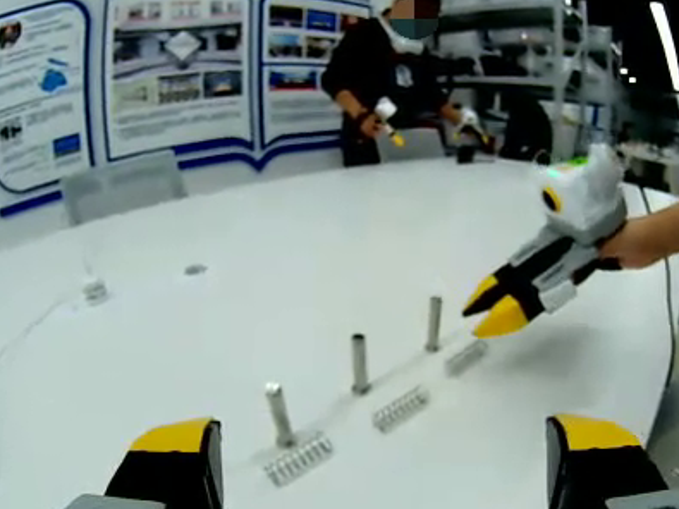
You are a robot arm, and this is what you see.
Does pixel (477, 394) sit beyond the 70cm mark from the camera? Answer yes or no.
No.

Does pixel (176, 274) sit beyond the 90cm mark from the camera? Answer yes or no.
No.

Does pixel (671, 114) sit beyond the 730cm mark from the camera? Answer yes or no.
No.

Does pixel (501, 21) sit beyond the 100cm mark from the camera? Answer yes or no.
Yes.

